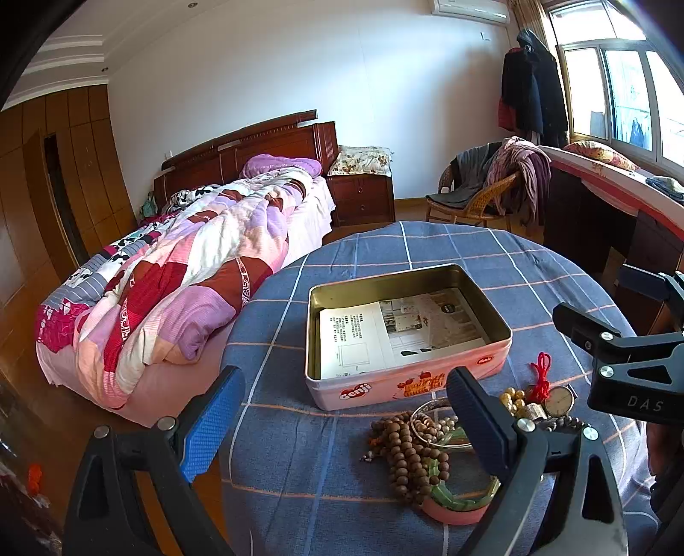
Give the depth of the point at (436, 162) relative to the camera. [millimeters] Its depth is about 2185mm.
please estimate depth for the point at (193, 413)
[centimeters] 7.2cm.
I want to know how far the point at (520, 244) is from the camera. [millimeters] The depth is 412mm.
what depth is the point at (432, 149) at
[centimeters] Somewhere near 211.2cm.
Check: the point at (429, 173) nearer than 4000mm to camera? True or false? true
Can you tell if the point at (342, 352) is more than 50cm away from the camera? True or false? false
